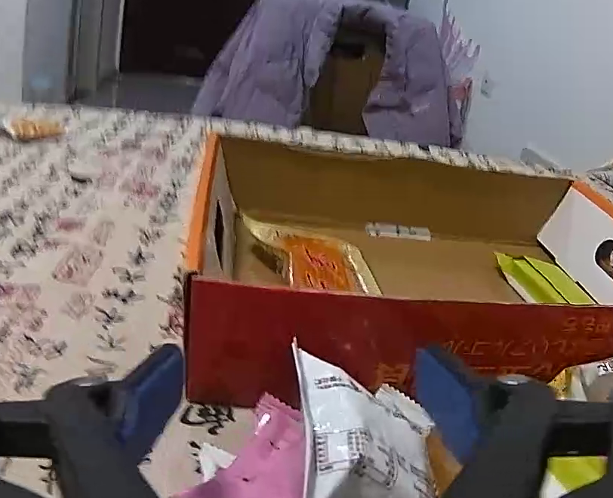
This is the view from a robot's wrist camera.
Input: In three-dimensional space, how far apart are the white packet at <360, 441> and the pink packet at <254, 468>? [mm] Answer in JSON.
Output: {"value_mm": 51}
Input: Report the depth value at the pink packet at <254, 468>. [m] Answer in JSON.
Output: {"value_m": 0.184}
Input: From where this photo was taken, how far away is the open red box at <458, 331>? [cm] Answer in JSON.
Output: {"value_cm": 25.3}
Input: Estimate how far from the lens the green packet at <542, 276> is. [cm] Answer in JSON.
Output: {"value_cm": 40.8}
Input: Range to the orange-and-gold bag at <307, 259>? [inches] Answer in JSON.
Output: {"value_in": 14.5}
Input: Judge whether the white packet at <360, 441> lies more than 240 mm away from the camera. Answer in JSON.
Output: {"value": false}
